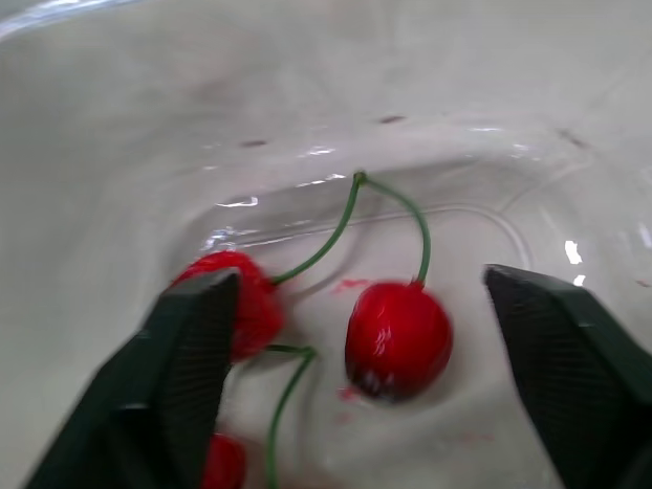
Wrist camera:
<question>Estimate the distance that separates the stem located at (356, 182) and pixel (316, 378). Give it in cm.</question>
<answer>5.9</answer>
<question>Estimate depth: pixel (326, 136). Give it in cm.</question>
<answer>12.6</answer>
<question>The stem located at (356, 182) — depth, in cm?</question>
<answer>12.4</answer>
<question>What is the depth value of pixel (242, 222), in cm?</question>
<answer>12.8</answer>
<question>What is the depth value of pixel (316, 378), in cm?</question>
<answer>11.7</answer>
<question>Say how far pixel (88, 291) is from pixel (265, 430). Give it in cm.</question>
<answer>6.9</answer>
